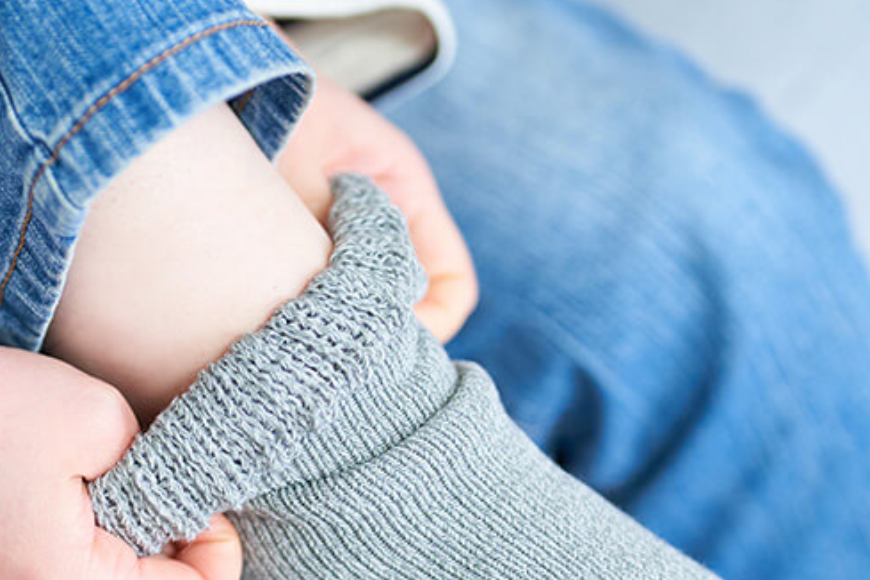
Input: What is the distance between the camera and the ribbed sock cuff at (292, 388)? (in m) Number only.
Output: 0.563
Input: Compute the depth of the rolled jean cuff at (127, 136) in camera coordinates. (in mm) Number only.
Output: 554
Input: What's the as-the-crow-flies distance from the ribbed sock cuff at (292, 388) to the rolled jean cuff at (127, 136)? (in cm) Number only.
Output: 7.3
